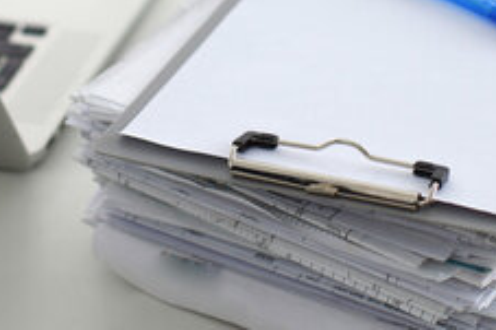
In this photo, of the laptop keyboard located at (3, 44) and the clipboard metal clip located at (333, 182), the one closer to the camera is the clipboard metal clip.
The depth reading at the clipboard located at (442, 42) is 1.24 m.
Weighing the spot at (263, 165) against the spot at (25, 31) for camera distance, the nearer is the spot at (263, 165).
